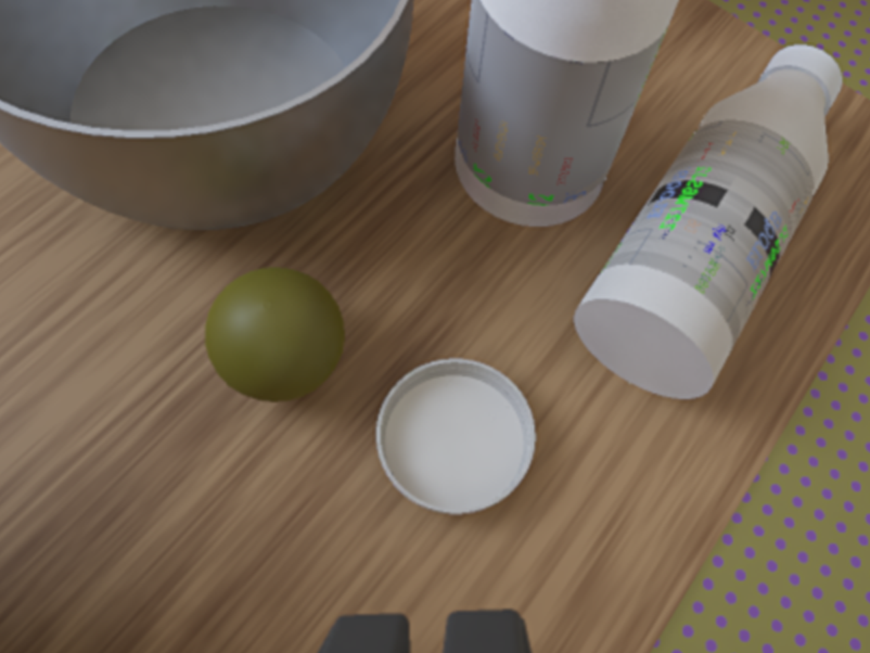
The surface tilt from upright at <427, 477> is 90 deg.
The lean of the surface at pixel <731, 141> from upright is 64 deg.
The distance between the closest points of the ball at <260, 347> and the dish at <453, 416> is 0.7 inches.
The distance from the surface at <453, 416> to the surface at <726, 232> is 4.3 inches.
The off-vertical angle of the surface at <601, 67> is 0 deg.
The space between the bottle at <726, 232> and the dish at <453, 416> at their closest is 1.2 inches.
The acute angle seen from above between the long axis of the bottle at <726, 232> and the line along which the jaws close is 56 deg.
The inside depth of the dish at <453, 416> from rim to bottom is 0.4 inches.
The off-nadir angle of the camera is 24 deg.
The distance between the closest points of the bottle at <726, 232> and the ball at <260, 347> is 3.0 inches.
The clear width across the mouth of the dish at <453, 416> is 1.9 inches.
